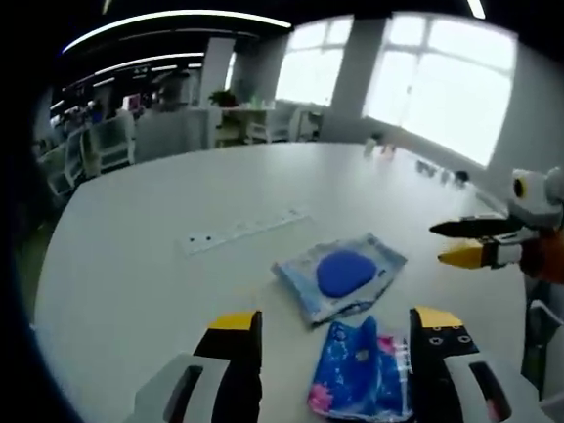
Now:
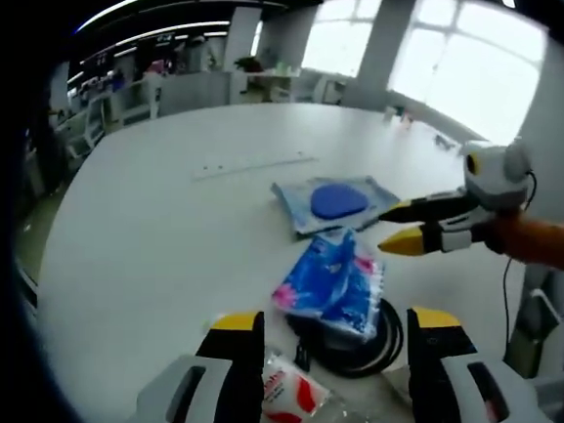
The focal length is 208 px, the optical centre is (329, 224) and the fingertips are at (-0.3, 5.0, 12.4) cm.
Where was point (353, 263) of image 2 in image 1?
[377, 345]
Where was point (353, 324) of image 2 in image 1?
[393, 411]
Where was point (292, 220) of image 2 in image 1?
[303, 306]
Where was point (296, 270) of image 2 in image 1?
[322, 364]
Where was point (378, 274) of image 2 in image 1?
[401, 349]
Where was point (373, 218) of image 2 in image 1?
[385, 285]
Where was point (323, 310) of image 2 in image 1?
[363, 405]
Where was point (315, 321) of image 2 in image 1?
[359, 419]
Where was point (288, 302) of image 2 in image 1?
[324, 403]
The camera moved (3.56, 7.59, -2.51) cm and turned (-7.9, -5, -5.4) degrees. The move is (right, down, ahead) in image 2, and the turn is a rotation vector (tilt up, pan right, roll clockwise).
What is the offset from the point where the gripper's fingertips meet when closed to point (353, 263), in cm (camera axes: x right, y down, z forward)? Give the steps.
Same point in image 1: (377, 345)
Lens distortion: too large to triangulate
Depth ≈ 26.3 cm
Right of the camera = (x − centre x) × depth / focal length = (353 − 329) × 26.3 / 208 = 3.0 cm
Down from the camera = (y − centre y) × depth / focal length = (263 − 224) × 26.3 / 208 = 4.9 cm
Offset = (right, down, depth) − fingertips = (3.0, 4.9, 26.3) − (-0.3, 5.0, 12.4) = (3.3, -0.1, 13.9) cm
Is that point where the fingertips would close? no
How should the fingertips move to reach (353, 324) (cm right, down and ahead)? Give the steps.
Same point in image 1: (393, 411)
Lens distortion: too large to triangulate
Depth ≈ 17.9 cm
Right of the camera ≈ 2.2 cm
Down from the camera ≈ 9.5 cm
Offset = (right, down, depth) − fingertips = (2.2, 9.5, 17.9) − (-0.3, 5.0, 12.4) = (2.5, 4.5, 5.5) cm
Is that point where the fingertips would close? no
